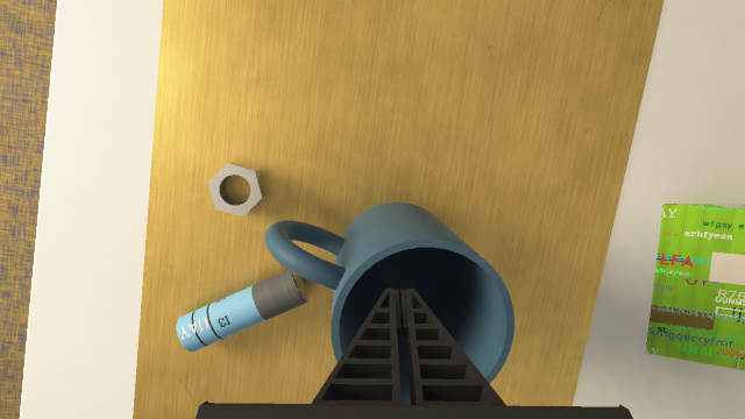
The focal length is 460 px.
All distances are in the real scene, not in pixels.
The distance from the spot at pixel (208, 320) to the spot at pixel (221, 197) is 6.7 centimetres.
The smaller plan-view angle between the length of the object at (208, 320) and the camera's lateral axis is 23 deg.
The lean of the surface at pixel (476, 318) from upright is 0 deg.
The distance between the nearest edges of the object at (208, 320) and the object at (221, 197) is 3.8 centimetres.
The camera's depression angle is 80 deg.
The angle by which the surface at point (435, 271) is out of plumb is 90 deg.
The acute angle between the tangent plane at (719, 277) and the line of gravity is 63 deg.
